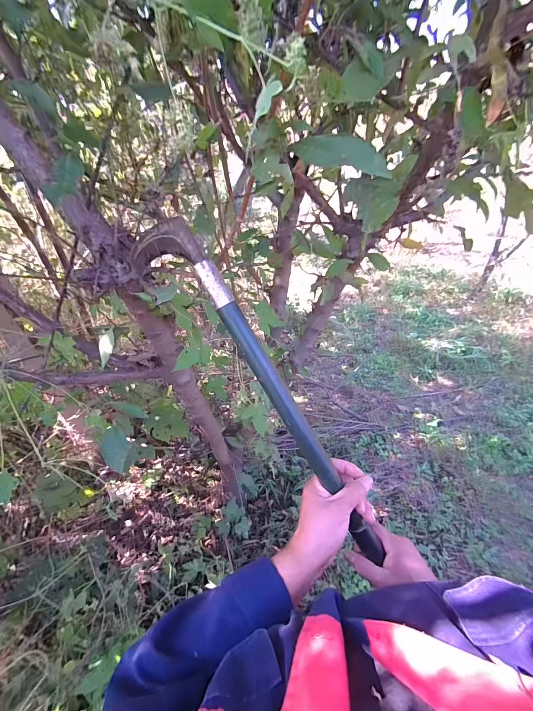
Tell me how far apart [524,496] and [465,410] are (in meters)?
0.701

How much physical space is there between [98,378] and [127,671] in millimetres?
536

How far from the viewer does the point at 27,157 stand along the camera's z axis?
1.475 feet

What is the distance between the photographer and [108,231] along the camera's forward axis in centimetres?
52.4

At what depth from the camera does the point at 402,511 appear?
1.535 meters

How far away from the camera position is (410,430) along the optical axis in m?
2.027

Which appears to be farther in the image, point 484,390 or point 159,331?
point 484,390

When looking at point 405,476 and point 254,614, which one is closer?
point 254,614

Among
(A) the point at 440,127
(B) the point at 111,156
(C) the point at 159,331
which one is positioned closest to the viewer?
(A) the point at 440,127

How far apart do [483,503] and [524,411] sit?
90.5 cm

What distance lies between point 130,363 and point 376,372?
2192mm

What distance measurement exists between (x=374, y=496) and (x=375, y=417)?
1.978 feet

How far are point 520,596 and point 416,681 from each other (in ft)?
0.351

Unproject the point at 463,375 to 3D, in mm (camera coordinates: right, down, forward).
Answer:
(1499, 167, 2505)

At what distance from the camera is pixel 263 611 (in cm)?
30.9

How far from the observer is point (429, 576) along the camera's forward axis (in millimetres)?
372

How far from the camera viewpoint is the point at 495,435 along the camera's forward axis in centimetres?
197.4

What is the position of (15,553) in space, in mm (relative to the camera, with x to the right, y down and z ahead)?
(-870, 689, 1074)

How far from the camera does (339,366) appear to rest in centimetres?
265.1

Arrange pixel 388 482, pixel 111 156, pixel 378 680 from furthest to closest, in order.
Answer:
pixel 388 482 > pixel 111 156 > pixel 378 680

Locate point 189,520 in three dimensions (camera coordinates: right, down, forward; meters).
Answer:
(-0.374, 0.807, 1.525)

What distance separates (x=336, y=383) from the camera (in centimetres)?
242.1
